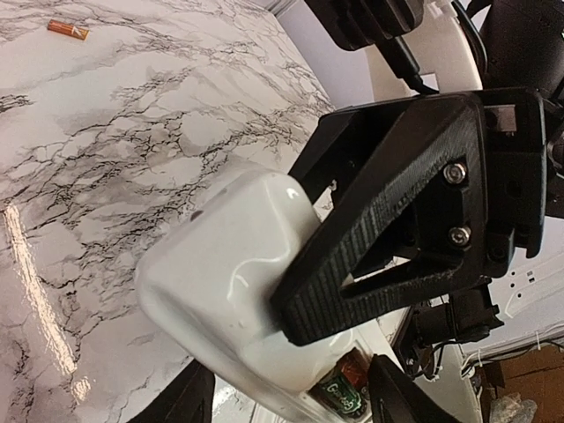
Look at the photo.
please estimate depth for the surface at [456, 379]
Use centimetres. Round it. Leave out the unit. 52
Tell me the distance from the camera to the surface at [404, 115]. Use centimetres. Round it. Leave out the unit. 8
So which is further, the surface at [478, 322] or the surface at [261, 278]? surface at [478, 322]
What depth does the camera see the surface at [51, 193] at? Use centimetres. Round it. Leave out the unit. 15
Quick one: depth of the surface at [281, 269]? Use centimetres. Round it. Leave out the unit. 6
